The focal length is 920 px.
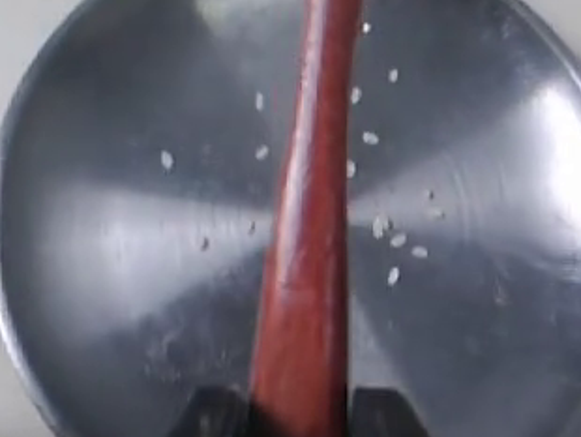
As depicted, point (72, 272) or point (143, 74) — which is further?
point (143, 74)

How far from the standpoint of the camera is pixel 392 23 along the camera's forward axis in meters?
0.310

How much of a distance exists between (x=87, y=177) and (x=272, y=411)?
7.56 inches

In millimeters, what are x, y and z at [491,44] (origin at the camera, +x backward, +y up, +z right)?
(-308, 58, 68)

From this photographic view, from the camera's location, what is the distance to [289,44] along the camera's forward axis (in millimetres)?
304

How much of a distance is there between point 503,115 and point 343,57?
0.625 feet

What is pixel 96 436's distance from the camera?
25.9 centimetres

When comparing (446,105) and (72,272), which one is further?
(446,105)

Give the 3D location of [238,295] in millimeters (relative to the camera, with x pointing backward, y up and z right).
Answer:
(-285, -24, -16)

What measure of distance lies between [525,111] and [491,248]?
0.156 feet

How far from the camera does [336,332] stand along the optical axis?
0.111 meters

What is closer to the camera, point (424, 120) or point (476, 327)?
point (476, 327)

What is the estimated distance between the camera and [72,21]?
0.291m

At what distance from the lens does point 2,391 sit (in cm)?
27.7

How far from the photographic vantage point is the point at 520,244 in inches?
11.57

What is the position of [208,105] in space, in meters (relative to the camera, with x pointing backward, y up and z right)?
(-0.302, 0.037, -0.027)

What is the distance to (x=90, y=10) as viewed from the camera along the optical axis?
294 mm

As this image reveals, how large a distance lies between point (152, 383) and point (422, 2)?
0.502 ft

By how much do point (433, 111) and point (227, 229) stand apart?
3.14 inches

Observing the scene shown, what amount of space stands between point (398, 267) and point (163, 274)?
74 mm

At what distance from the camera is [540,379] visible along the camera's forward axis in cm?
27.7
